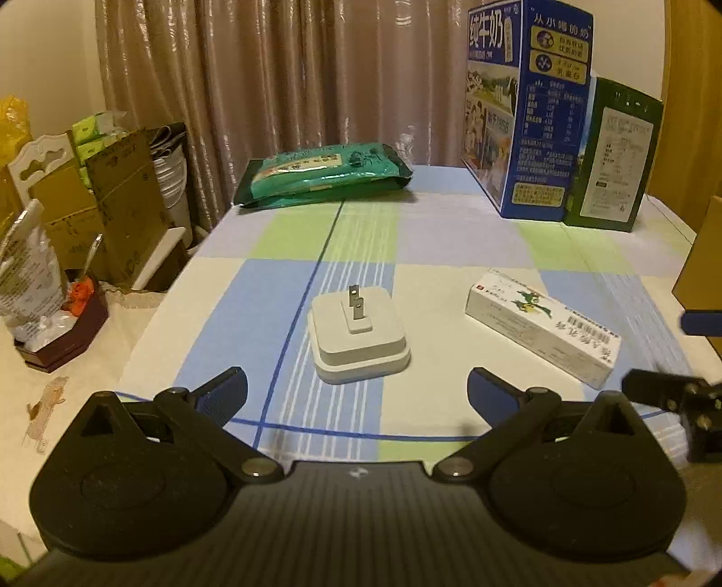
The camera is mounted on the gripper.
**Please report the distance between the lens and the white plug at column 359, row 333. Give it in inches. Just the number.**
7.8

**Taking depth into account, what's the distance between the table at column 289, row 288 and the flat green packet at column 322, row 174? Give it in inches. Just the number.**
6.4

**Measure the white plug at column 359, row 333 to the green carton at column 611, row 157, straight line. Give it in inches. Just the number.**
13.9

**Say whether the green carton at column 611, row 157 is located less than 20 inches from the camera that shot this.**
Yes

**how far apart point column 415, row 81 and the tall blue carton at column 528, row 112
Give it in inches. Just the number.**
36.1

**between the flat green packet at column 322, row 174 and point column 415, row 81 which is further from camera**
point column 415, row 81

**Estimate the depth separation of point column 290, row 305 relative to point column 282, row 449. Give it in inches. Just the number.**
3.5

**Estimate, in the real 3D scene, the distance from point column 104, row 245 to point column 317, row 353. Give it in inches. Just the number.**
31.8

